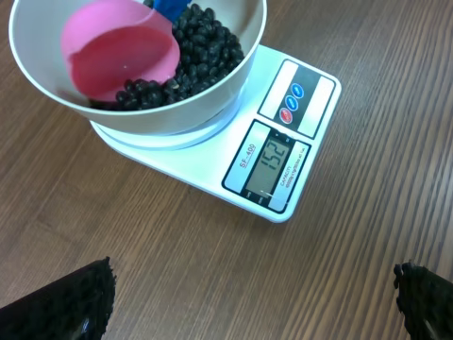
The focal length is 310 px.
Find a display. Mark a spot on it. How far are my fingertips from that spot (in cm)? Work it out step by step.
Where the fingertips would meet: at (260, 279), depth ≈ 9.5 cm
Display: at (263, 178), depth ≈ 25.4 cm
Ahead = object depth − fingertip depth = 25.4 − 9.5 = 15.9 cm
Right of the fingertips ≈ 0.1 cm
Down from the fingertips ≈ -2.7 cm
Total distance = √(ahead² + right² + down²) = √(15.9² + 0.1² + (-2.7)²) = 16.1 cm
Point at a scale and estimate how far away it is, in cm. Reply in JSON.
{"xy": [244, 156], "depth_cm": 25.7}
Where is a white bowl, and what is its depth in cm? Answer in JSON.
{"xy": [39, 15], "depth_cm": 21.5}
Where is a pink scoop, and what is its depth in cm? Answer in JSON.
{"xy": [118, 42], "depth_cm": 20.7}
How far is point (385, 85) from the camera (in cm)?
31.4
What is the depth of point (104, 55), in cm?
20.9
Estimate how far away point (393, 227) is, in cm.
26.5
